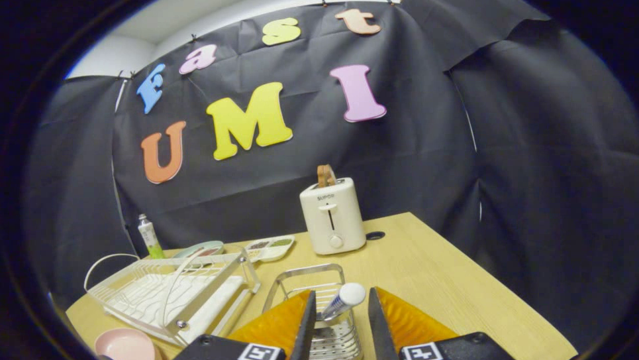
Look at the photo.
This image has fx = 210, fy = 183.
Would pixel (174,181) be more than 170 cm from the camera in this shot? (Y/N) N.
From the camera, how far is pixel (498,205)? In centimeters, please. 57.2 cm.
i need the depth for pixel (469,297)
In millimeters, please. 171 mm.
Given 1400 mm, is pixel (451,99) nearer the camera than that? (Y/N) Y.
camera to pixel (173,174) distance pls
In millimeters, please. 774 mm.
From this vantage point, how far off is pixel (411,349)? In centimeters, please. 4.9 cm.
